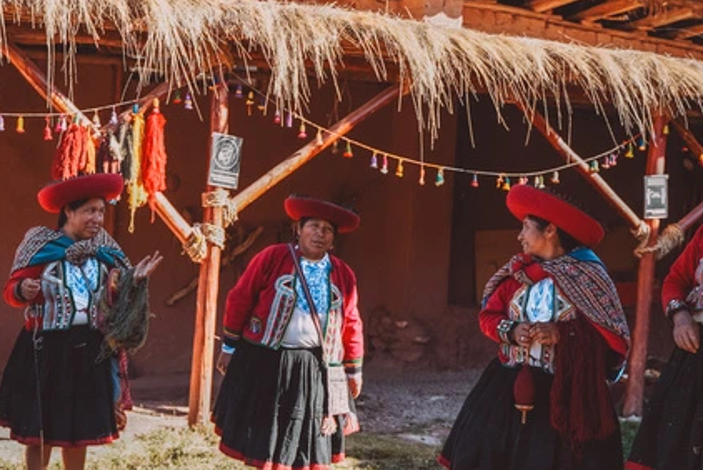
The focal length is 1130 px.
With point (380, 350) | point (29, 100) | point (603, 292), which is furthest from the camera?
point (380, 350)

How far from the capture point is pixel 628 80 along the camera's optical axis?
9.50m

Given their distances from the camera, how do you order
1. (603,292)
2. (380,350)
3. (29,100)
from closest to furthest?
(603,292) < (29,100) < (380,350)

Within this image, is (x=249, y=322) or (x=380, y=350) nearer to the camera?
(x=249, y=322)

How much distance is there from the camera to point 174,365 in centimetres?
1069

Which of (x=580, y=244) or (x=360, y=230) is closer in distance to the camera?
(x=580, y=244)

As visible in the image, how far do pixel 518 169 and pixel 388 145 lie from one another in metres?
1.72

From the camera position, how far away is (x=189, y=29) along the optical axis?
7.52m

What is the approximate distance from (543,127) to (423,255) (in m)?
2.63

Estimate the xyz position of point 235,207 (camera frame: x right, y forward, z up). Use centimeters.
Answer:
(-84, 821, 20)

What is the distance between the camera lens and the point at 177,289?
1071 centimetres

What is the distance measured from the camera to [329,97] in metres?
11.3

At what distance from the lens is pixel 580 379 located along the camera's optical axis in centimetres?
474

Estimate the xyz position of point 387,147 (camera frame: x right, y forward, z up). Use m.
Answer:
(0.35, 11.70, 0.88)

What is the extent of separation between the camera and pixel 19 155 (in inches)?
387

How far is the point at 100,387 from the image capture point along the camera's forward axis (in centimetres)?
541

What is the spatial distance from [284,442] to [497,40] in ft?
14.8

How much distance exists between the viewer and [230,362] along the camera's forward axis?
591 centimetres

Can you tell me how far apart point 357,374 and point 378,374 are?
579 cm

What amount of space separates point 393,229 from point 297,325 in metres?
6.45

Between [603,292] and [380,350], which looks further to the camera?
[380,350]

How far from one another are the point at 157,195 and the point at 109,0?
1352mm

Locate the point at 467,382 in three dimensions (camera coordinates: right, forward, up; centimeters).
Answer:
(113, 1122, -145)
